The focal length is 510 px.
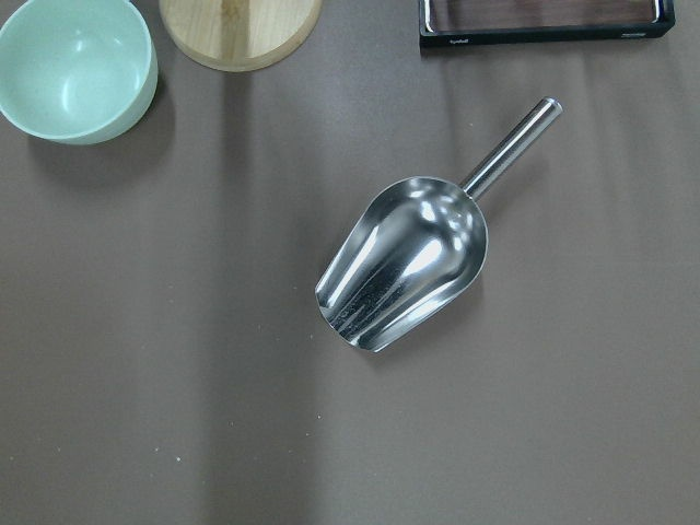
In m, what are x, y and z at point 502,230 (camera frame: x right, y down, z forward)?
(0.124, -0.025, 0.414)

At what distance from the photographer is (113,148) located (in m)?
0.446

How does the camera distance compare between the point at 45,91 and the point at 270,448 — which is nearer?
the point at 270,448

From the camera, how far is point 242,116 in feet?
1.452

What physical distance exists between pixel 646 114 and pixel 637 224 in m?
0.095

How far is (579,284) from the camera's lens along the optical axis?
404 mm

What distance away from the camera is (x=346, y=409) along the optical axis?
402 millimetres

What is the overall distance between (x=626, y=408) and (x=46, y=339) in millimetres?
472

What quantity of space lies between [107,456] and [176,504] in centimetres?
6.9

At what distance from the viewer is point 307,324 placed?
1.356ft

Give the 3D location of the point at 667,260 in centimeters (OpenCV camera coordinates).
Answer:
(25.2, 0.0, 40.2)

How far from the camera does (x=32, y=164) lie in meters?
0.448

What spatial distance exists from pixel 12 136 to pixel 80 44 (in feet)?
0.339

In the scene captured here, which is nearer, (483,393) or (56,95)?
(483,393)

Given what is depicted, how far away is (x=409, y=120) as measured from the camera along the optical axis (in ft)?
1.420

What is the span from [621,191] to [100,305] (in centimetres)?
44.3

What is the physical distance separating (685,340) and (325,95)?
35.3cm

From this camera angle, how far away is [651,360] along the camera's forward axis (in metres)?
0.392

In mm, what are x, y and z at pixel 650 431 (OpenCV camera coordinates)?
(228, 130, 385)

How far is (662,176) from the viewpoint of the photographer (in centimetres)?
41.2

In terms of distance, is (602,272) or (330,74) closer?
(602,272)
